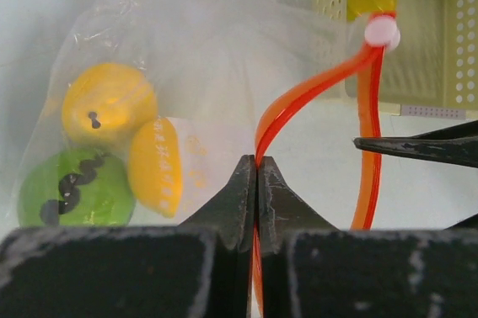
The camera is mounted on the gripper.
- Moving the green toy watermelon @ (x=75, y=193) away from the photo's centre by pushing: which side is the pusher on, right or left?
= right
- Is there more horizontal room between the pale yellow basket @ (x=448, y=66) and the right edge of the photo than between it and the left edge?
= no
